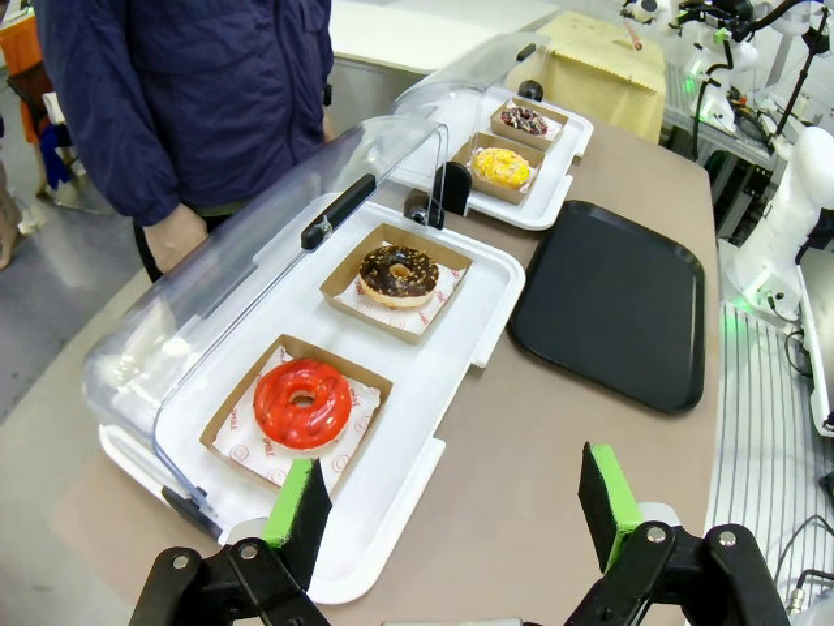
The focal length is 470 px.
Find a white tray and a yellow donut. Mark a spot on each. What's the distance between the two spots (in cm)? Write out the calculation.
White tray: pixel (374, 501), depth ~ 40.4 cm
Yellow donut: pixel (499, 166), depth ~ 72.3 cm
Offset across the image ~ 44.3 cm
Depth offset = 72.3 - 40.4 = 31.9 cm
Straight-line distance = sqrt(offset across the image**2 + depth offset**2) = sqrt(44.3**2 + 31.9**2) = 54.6 cm
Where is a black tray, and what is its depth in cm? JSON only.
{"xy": [609, 309], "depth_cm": 59.5}
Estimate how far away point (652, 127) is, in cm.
148.5
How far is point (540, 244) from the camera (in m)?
0.647
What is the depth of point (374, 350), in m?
0.511
